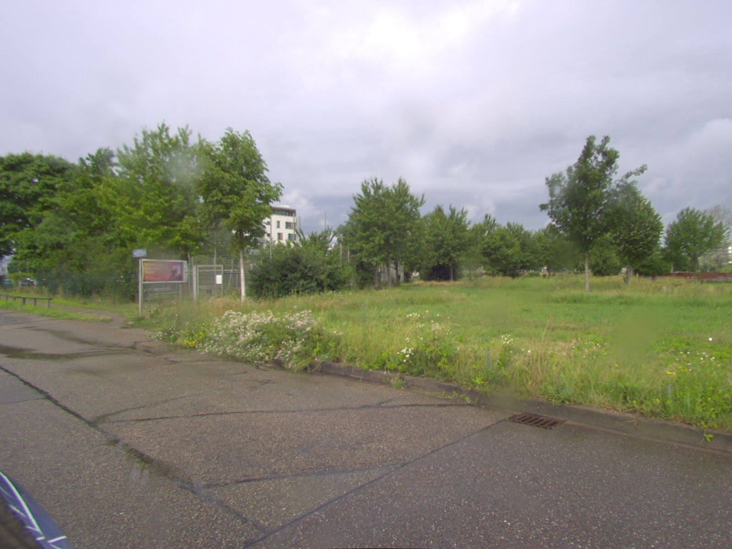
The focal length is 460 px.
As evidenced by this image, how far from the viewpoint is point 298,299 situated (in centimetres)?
1907

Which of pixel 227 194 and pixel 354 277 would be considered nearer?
pixel 227 194

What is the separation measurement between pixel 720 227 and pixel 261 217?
47054 mm

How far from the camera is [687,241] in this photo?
44.3m

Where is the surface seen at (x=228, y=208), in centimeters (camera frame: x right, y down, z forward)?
(-531, -249, 1793)

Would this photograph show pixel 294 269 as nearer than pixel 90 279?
Yes

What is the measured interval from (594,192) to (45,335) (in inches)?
1015

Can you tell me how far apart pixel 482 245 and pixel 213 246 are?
36.3 metres

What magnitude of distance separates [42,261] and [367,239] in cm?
3064

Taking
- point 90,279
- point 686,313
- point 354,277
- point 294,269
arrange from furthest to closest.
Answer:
1. point 90,279
2. point 354,277
3. point 294,269
4. point 686,313

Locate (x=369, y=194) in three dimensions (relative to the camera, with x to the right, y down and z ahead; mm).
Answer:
(298, -6248, 36819)

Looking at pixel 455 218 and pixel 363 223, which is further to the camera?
pixel 455 218

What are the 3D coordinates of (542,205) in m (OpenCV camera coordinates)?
(10.95, -4.17, 27.82)

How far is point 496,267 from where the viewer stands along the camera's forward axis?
66.4 meters

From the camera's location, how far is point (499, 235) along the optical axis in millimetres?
66826

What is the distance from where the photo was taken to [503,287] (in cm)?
3609

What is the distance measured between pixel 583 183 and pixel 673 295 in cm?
993

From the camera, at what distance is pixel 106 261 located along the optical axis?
1010 inches

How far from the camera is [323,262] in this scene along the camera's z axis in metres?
21.2

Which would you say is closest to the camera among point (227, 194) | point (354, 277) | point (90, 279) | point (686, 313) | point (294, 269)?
point (686, 313)

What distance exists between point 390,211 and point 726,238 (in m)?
35.5

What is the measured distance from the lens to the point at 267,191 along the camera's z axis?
57.1 feet

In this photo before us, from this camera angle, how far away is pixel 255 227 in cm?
1808
